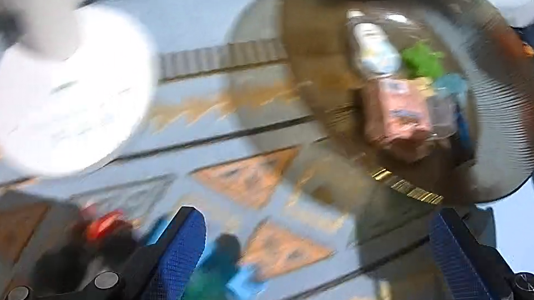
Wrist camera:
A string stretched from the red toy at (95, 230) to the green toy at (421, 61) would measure 32.2 cm.
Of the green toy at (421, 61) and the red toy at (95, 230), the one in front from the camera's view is the red toy.
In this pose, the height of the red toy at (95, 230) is 1.7 cm.
